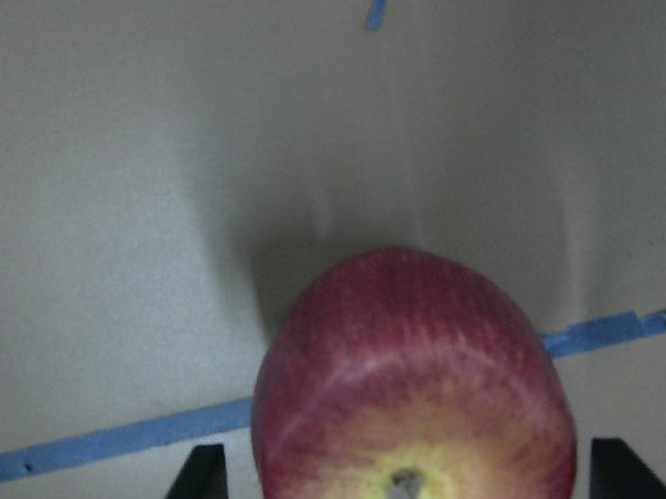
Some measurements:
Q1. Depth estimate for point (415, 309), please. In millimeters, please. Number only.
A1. 124

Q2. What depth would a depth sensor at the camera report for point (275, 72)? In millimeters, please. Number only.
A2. 154

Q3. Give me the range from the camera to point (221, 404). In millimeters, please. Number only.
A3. 183

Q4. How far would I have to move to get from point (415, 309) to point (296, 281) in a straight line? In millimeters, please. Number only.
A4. 54

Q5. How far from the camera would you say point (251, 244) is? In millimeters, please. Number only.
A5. 168

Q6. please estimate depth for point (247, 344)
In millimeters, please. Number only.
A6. 177

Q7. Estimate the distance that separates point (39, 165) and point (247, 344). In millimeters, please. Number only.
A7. 74

